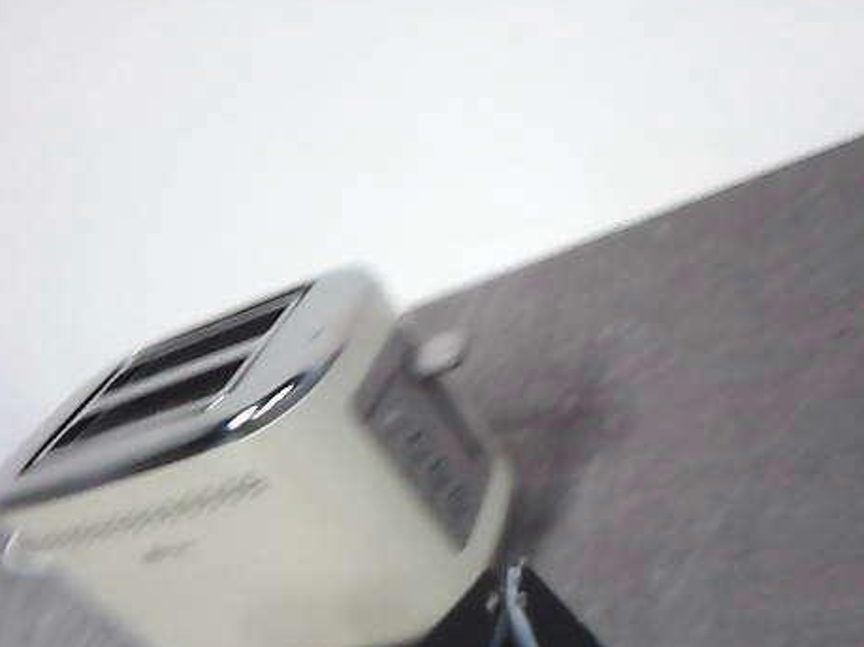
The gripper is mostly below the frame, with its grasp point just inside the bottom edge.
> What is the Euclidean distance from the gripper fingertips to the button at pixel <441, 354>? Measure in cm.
32.4 centimetres
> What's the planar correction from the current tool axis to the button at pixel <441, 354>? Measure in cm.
3.5 centimetres left, 5.2 centimetres down
